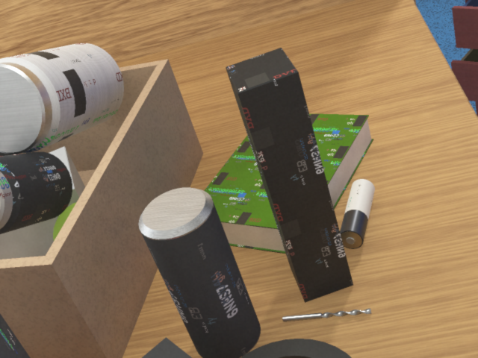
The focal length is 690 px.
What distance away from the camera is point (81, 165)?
81.1cm

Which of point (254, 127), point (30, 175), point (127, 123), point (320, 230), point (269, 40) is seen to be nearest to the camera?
point (254, 127)

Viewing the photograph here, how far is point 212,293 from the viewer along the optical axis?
0.480m

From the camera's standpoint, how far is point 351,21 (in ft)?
3.114

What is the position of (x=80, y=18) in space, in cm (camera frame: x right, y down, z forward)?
(-23.3, -23.6, 102.0)

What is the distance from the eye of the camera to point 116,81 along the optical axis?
27.48 inches

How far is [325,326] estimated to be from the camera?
0.526m

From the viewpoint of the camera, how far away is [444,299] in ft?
1.688

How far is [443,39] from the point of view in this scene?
2647 millimetres

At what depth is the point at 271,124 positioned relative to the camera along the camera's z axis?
1.509 feet

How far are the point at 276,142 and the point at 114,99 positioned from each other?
0.921ft

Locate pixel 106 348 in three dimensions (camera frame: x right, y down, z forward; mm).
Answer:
(-102, 131, 537)

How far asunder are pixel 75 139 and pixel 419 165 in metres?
0.381

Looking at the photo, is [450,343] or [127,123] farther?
[127,123]

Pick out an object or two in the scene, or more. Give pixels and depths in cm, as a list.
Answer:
- box [291,171]: 48.2 cm

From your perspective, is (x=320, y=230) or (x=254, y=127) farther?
(x=320, y=230)

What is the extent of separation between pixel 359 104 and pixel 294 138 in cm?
32.1

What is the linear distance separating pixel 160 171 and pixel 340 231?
189 millimetres
